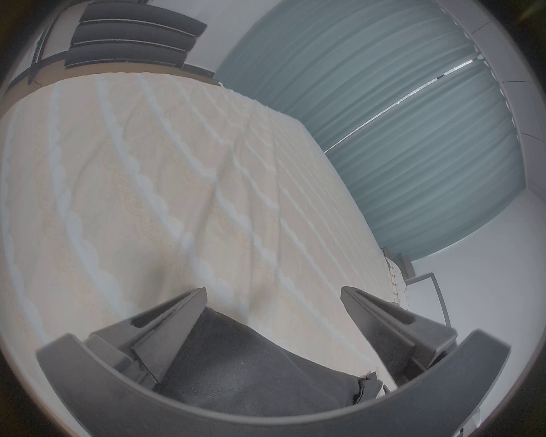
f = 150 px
What distance is there between the spot at (401, 259) and the spot at (250, 227), in m? No need to be exact. Digits only.
Answer: 2.2
How far away does the spot at (244, 131) sit from the point where this was shot, in m? No need to be exact. Digits only.
Answer: 0.3
At what distance from the camera does the spot at (332, 90) appear, in m? No need to be exact. Digits only.
Answer: 1.1
closest to cam between the spot at (319, 124) and the spot at (401, 259)?
Answer: spot at (319, 124)
Give me the range from the camera to the spot at (371, 221). Answer in m. No need to be exact. Digits only.
Answer: 1.5
Next: the spot at (368, 204) or the spot at (250, 227), which is closer to the camera?
Answer: spot at (250, 227)
